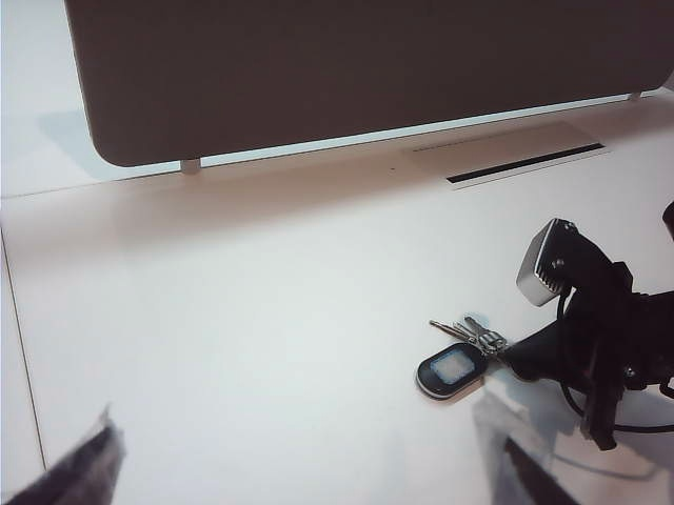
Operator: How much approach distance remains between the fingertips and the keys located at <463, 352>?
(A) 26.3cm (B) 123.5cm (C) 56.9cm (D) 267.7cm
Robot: A
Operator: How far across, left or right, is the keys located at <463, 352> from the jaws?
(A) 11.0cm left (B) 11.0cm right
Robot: B
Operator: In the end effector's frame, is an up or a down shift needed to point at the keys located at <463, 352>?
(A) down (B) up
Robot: A
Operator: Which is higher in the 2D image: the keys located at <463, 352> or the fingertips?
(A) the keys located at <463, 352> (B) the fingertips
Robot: A
